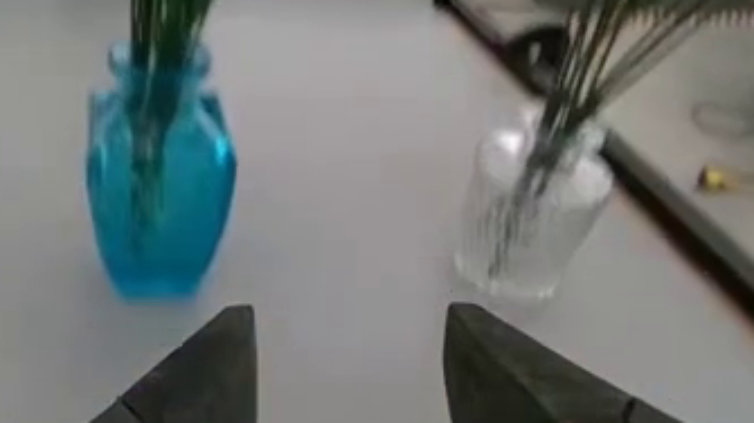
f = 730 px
Q1. The gripper tips — how far from the blue vase, in cm?
A1. It measures 23.3 centimeters.

